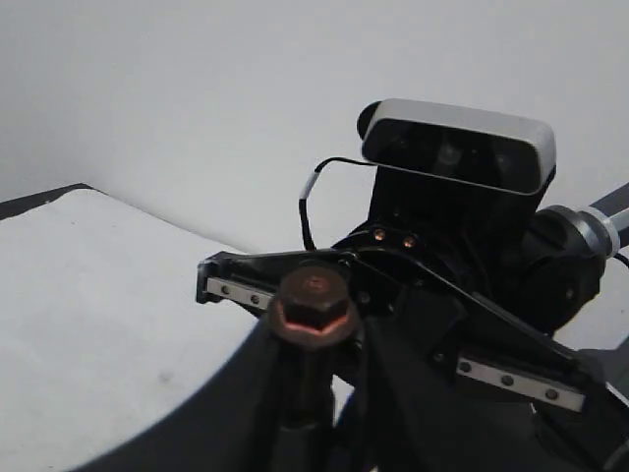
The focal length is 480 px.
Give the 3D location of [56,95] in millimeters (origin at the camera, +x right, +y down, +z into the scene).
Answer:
(-377, -174, 715)

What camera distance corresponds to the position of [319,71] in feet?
1.933

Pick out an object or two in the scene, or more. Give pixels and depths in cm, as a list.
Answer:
- copper bolt (313, 307): 10.2 cm

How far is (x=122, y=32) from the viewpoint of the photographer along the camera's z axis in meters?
0.647

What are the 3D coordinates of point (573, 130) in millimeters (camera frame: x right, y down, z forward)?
(280, -92, 532)

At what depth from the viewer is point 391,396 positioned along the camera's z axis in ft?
0.280

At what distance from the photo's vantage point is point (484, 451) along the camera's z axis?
0.065m

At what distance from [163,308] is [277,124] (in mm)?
268

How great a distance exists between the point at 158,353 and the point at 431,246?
1.239 feet

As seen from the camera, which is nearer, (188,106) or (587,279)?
(587,279)

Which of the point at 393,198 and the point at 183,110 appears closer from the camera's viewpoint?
the point at 393,198

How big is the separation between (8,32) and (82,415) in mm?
576

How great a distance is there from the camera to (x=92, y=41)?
0.665m

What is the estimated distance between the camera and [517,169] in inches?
7.21

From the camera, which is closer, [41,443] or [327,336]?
[327,336]

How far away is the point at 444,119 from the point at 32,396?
38.4cm

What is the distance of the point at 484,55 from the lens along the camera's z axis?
0.530 metres

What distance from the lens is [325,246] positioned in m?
0.687
